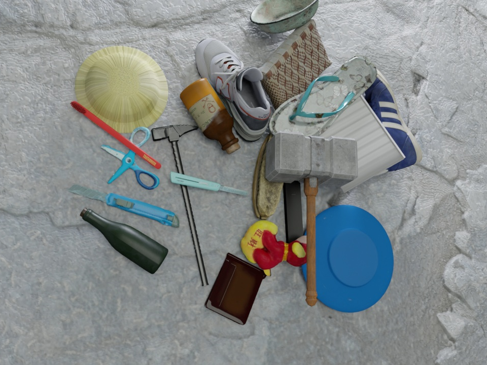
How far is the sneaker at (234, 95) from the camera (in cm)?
93.4
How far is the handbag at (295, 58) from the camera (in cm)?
99.1
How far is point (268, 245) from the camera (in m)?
0.888
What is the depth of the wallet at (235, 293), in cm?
91.4
